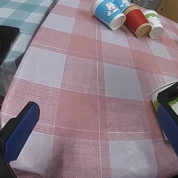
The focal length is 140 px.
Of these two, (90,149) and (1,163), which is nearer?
(1,163)

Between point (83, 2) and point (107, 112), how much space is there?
1.326 feet

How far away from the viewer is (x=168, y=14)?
2015mm

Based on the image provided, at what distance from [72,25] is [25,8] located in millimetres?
321

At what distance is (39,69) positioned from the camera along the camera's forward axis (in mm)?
227

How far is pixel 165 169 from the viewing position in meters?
0.176

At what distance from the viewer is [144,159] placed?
18.3cm

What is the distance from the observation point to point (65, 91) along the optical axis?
21.7 centimetres

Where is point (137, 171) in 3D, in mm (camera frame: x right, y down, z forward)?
(65, 122, 170)

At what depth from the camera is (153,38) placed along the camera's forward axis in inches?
16.28

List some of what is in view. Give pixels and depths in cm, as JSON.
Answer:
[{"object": "red cup", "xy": [137, 22], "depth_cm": 35.3}]

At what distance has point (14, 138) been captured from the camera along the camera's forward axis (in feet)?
0.280

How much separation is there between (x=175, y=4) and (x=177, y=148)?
273.7 cm

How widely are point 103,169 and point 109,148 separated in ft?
0.106

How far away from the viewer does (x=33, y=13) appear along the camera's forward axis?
1.540ft

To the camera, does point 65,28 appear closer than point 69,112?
No

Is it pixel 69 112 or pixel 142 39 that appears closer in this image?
pixel 69 112

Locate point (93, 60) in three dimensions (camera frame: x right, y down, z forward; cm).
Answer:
(0.9, -5.7, 27.5)
